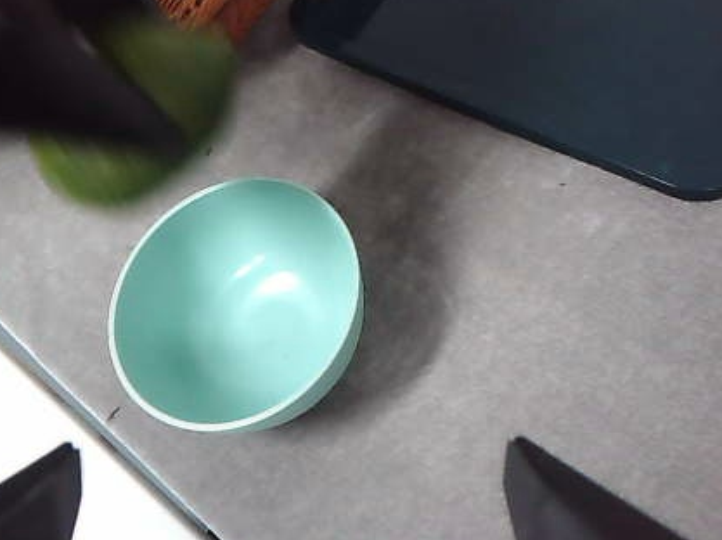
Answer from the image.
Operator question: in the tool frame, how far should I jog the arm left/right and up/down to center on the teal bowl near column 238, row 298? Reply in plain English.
The alignment correction needed for the teal bowl near column 238, row 298 in the gripper's frame is 2.8 centimetres to the left and 8.2 centimetres down.

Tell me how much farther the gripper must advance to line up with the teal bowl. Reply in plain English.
The fingertips would come level with the teal bowl after a forward move of 26.4 centimetres.

